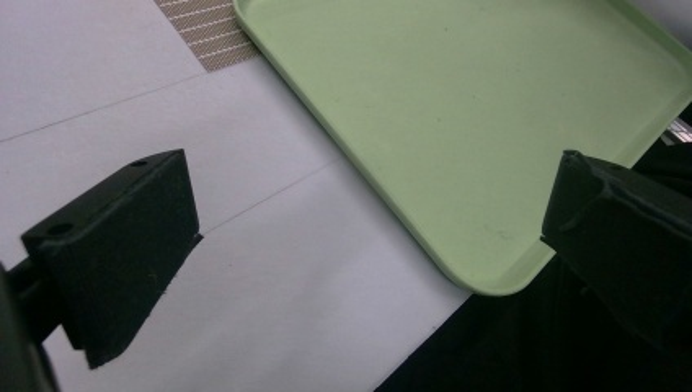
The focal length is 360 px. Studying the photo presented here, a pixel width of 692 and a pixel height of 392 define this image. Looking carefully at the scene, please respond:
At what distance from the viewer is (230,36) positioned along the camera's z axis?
9.33 inches

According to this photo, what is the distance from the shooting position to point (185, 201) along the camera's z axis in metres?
0.085

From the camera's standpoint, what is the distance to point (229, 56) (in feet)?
0.751

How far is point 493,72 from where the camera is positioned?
0.922 ft

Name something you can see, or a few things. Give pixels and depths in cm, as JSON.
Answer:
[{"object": "pale green plastic tray", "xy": [457, 115], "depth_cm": 25.0}]

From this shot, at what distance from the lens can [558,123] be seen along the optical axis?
27.3cm

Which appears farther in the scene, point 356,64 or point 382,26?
point 382,26

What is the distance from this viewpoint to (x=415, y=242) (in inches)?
7.91

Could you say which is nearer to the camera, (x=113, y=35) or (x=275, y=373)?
(x=275, y=373)

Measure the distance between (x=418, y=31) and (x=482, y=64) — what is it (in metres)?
0.057

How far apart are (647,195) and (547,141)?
219 millimetres

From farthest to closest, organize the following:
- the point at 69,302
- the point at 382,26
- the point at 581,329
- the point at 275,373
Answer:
the point at 382,26 → the point at 581,329 → the point at 275,373 → the point at 69,302

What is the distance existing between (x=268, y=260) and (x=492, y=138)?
0.573ft

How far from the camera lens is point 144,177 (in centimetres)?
7.2

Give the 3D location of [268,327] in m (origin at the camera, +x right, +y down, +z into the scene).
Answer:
(-0.036, 0.060, 0.162)

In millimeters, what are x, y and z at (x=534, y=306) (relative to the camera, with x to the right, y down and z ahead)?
(107, 62, 200)

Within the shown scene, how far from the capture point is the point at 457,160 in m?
0.231

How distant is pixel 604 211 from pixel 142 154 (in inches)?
7.77
